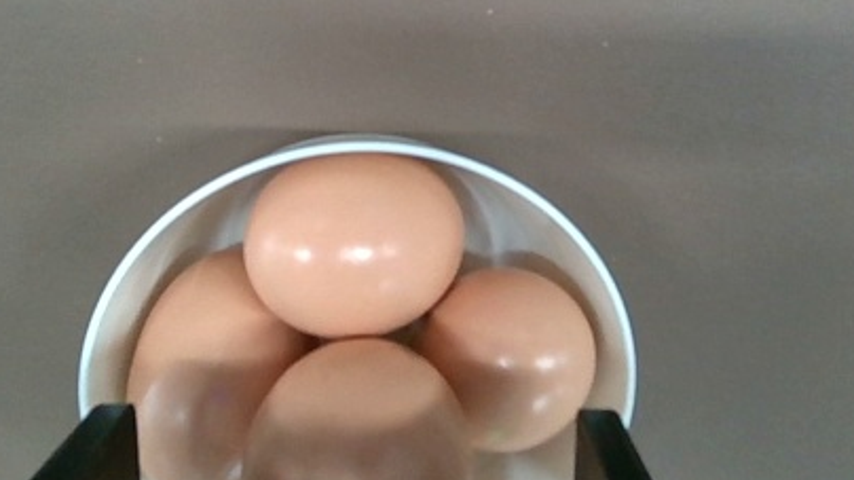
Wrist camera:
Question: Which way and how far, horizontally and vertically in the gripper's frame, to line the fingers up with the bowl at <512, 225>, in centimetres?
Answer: 3.3 cm to the right and 3.5 cm up

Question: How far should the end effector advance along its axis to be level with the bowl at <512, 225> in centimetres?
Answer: 3.3 cm

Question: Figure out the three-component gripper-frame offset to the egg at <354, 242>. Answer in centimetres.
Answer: 0.2 cm to the left, 3.8 cm up and 0.4 cm forward

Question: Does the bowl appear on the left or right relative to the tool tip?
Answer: right

